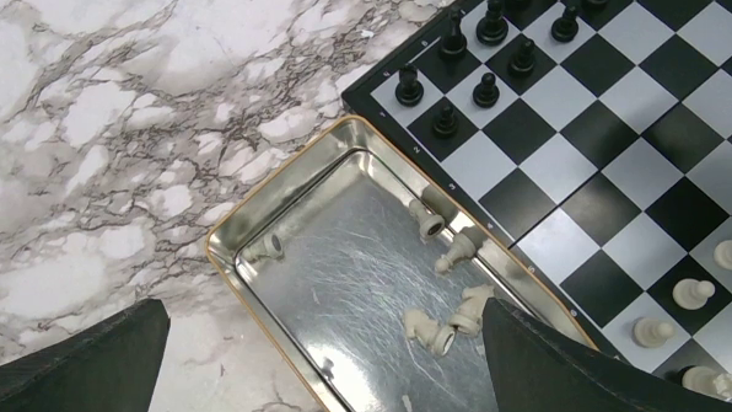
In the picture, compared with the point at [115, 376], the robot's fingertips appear higher.
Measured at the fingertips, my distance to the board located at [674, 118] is 26.1 centimetres.
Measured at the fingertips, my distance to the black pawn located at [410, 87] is 20.5 centimetres.
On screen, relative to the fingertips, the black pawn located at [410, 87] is higher.
